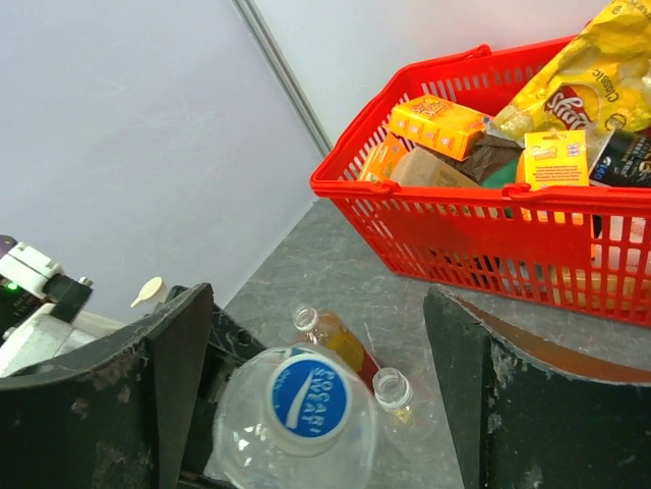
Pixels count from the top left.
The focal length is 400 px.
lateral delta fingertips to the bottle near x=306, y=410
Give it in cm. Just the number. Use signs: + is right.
-0.4
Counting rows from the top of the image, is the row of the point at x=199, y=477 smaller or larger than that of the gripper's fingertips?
larger
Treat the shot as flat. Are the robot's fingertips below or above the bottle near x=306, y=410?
above
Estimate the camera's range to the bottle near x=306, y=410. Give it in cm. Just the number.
14.0
